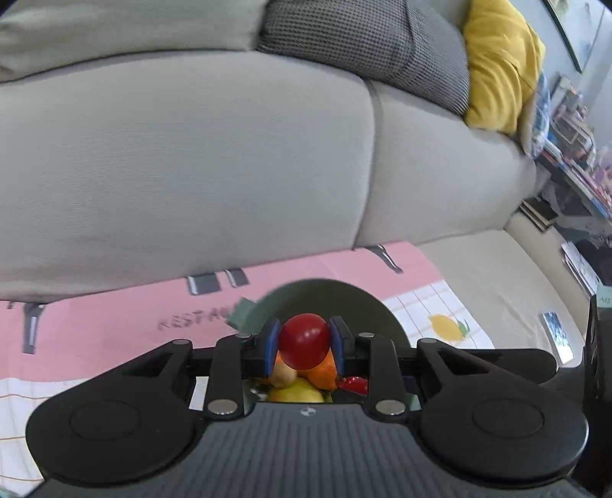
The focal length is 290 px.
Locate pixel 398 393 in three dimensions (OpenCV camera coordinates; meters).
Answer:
(0.023, 0.036, 0.065)

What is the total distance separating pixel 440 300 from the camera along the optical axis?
449 millimetres

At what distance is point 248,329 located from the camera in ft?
0.858

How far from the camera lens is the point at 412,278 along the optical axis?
0.472 metres

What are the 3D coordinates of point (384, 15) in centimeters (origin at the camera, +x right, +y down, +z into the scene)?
(11.8, -37.5, 32.4)

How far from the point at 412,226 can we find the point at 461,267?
147mm

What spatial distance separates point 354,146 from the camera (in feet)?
1.335

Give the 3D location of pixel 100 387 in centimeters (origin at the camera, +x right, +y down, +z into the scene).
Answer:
(-5.6, 3.6, 5.5)

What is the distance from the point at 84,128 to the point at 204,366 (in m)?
0.300

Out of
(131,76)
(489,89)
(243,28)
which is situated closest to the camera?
(131,76)

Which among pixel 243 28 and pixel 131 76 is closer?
pixel 131 76

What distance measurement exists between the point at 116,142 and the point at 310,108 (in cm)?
24.8

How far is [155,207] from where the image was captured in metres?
0.300

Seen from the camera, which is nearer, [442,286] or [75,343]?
[75,343]

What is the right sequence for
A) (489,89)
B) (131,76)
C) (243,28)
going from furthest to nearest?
(489,89) → (243,28) → (131,76)

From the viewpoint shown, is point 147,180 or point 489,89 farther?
point 489,89

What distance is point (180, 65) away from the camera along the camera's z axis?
0.256 meters

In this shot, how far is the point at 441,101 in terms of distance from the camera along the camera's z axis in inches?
18.66

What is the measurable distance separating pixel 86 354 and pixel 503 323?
2.178ft

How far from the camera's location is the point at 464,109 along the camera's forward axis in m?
0.509

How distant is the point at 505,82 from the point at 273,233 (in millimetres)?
647

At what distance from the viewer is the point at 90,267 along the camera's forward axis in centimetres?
28.5

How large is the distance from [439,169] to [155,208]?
50.7cm
